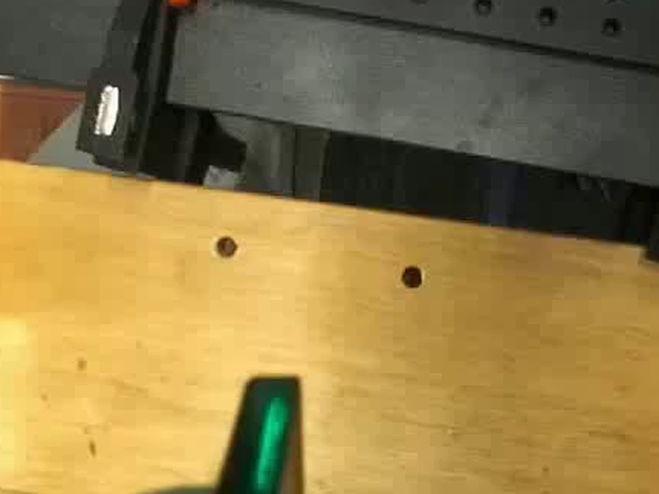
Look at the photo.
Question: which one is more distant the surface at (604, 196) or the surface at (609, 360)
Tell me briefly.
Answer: My answer is the surface at (604, 196).

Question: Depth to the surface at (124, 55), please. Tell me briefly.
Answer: Around 46.9 cm.

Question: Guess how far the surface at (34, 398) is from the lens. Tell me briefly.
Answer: 51.3 cm.

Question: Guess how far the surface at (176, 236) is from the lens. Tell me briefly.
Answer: The depth is 50.4 cm.

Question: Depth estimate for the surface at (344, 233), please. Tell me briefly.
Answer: Close to 49.1 cm.

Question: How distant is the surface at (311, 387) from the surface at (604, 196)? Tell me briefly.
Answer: Somewhere around 18.8 cm.

